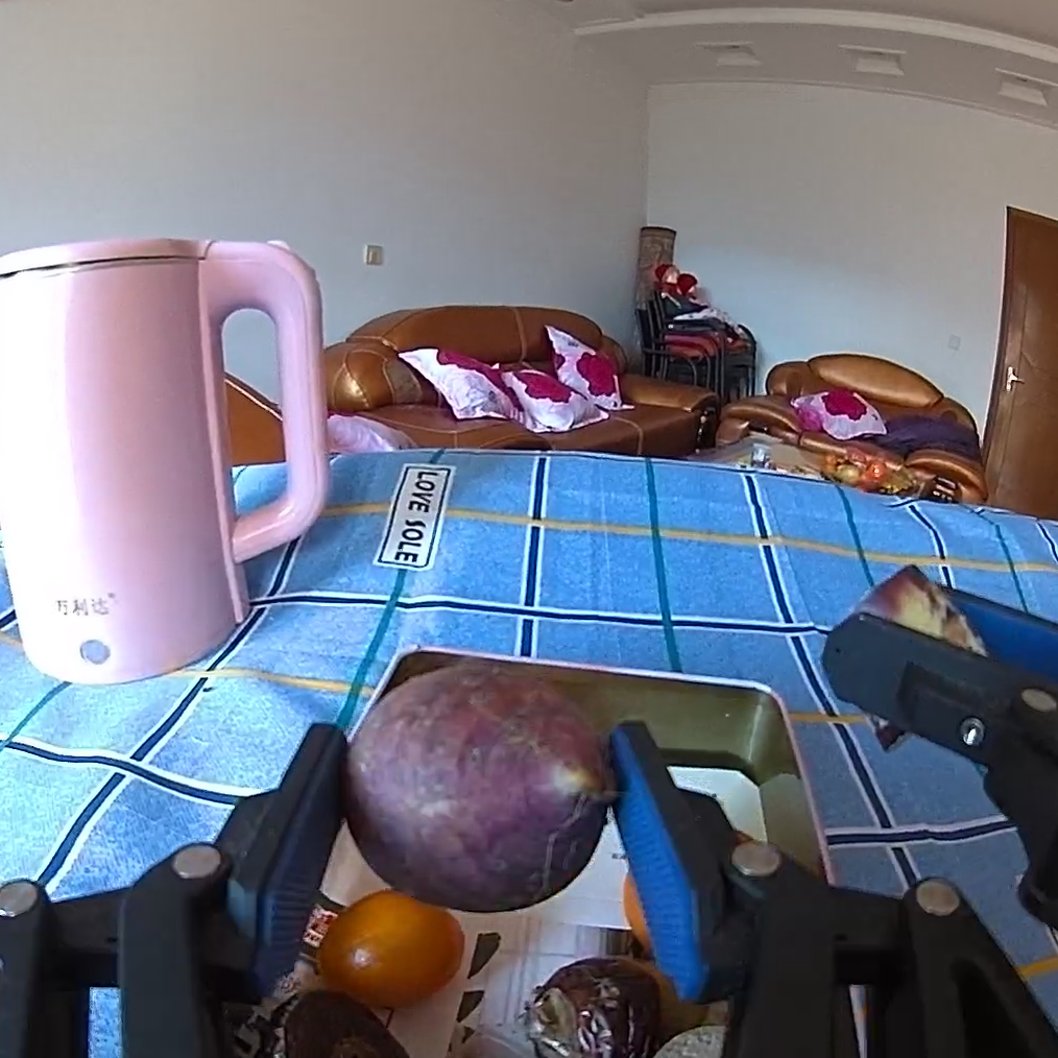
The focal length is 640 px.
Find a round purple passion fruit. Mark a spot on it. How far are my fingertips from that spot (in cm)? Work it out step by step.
Where the fingertips would meet: at (475, 742), depth ≈ 13.1 cm
Round purple passion fruit: at (480, 787), depth ≈ 9.4 cm
Ahead = object depth − fingertip depth = 9.4 − 13.1 = -3.7 cm
Right of the fingertips ≈ 0.1 cm
Down from the fingertips ≈ -0.3 cm
Total distance = √(ahead² + right² + down²) = √((-3.7)² + 0.1² + (-0.3)²) = 3.7 cm
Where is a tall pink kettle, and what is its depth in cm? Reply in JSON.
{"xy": [126, 547], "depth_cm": 27.0}
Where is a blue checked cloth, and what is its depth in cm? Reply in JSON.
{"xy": [671, 566], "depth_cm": 37.8}
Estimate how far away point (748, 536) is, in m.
0.397
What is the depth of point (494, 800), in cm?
9.3
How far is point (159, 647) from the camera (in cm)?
29.0
